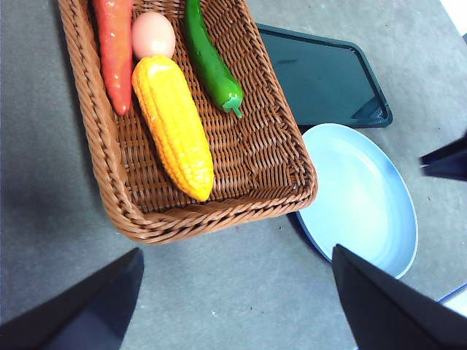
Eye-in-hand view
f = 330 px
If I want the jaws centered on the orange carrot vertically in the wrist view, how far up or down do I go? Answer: up: 77 millimeters
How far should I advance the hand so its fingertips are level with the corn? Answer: around 172 millimeters
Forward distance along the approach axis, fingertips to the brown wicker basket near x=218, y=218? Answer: around 116 millimeters
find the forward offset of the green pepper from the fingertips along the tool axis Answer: around 271 millimeters
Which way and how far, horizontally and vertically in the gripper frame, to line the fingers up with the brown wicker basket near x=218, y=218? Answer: left: 16 millimeters; down: 46 millimeters
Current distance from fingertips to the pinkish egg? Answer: around 269 millimeters
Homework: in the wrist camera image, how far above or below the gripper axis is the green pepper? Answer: up: 59 millimeters
